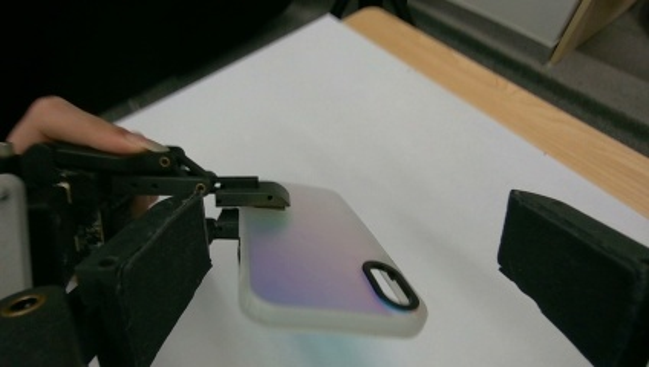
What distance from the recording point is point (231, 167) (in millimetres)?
409

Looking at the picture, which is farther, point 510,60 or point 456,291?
point 510,60

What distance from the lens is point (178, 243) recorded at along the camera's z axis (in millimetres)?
78

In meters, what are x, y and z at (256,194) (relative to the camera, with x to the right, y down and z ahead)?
(-0.037, 0.007, 0.183)

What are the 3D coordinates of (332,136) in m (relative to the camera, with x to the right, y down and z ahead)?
(0.012, -0.058, 0.421)

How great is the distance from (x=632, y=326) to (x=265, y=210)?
0.164 m

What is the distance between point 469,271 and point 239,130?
320mm

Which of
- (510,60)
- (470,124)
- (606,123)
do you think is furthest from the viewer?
(510,60)

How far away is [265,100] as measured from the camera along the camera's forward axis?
47.2 centimetres

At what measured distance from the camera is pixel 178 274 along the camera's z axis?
0.255ft

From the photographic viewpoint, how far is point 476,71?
19.36 inches

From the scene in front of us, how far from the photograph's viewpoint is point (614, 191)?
36.2 centimetres

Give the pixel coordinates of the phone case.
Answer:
[320, 266]

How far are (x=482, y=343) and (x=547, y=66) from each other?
146.6 cm

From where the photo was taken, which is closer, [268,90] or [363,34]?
[268,90]

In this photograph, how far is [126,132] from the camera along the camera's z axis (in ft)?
0.550

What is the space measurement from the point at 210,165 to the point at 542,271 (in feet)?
1.274

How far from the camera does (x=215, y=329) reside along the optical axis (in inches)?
11.99
